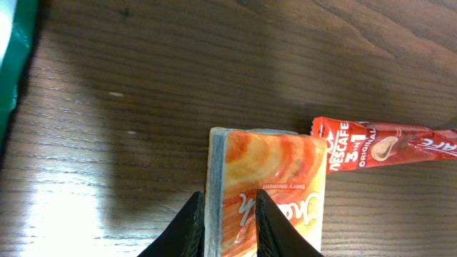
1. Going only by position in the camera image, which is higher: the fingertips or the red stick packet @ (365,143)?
The red stick packet @ (365,143)
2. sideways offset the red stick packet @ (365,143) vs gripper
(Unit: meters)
0.079 m to the right
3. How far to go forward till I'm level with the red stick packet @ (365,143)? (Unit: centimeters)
Around 4.4 cm
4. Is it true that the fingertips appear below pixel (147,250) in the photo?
No
